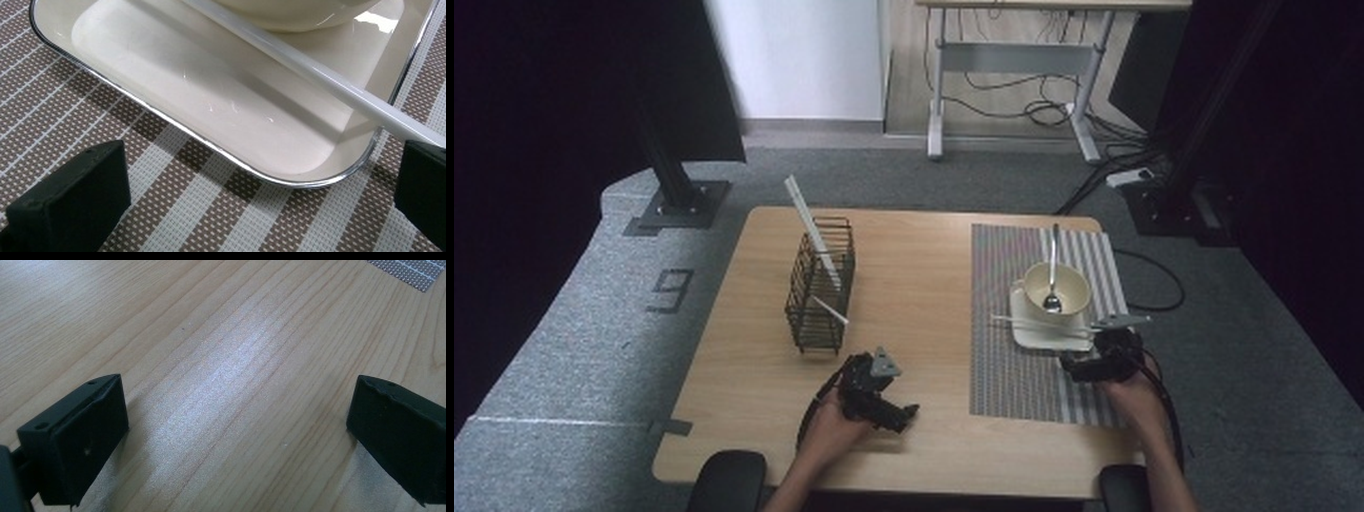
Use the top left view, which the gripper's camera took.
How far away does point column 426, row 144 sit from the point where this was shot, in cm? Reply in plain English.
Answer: Point column 426, row 144 sits 7.6 centimetres from the camera.
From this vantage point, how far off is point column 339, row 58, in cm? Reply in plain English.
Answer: From where the picture was taken, point column 339, row 58 is about 12.7 centimetres away.
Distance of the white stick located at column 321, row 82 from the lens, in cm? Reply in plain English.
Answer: From where the picture was taken, the white stick located at column 321, row 82 is about 10.4 centimetres away.
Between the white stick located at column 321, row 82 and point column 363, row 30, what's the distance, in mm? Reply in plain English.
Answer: The distance from the white stick located at column 321, row 82 to point column 363, row 30 is 54 millimetres.
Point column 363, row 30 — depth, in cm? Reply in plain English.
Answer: The z-distance from the camera to point column 363, row 30 is 13.4 centimetres.
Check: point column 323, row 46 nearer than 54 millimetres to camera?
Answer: no
